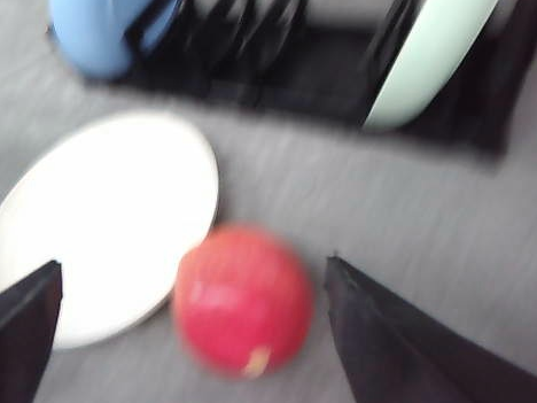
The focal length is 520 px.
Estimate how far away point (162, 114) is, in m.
0.478
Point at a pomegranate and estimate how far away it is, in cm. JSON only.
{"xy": [242, 299], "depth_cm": 26.1}
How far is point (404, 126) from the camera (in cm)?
34.7
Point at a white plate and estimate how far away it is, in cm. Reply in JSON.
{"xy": [103, 217], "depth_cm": 42.6}
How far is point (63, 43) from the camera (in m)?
0.425
